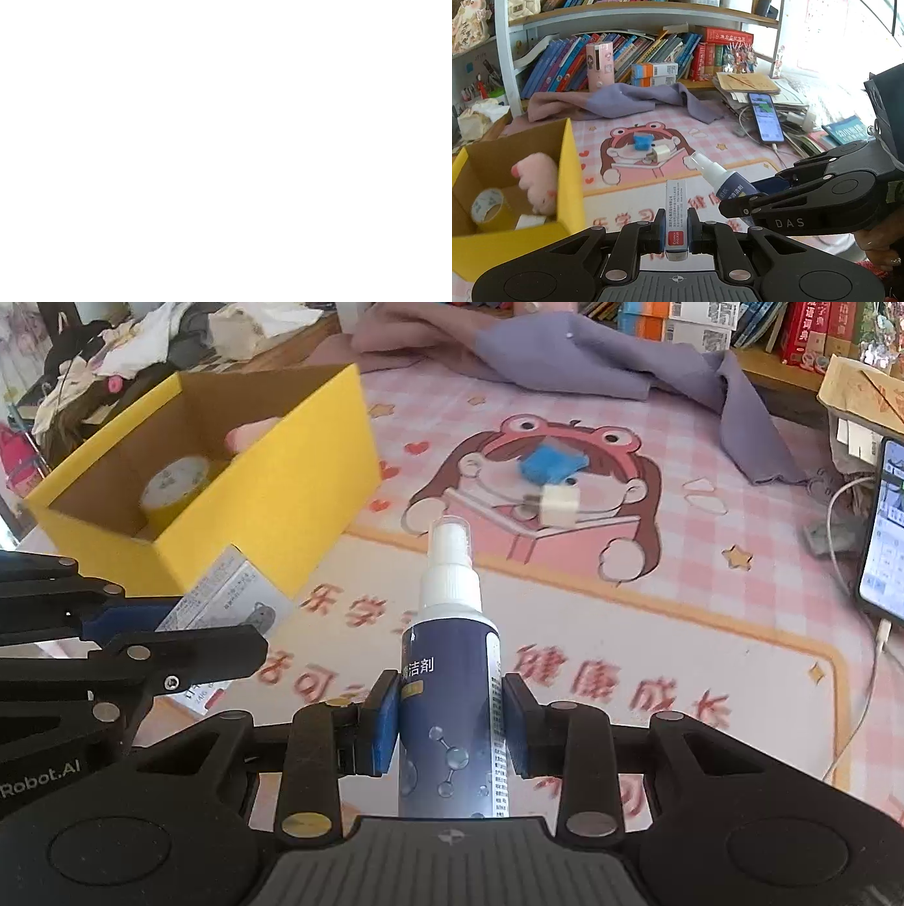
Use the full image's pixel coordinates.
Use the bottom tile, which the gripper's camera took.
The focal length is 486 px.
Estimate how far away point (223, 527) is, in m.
0.27
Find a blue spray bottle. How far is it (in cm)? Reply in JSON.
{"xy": [452, 695], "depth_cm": 12.8}
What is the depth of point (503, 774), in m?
0.12
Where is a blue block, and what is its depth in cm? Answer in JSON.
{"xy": [550, 463], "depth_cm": 40.7}
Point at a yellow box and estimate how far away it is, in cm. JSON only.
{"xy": [310, 474], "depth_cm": 33.7}
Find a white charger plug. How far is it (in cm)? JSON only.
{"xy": [559, 507], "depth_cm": 35.7}
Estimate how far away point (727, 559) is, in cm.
33.1
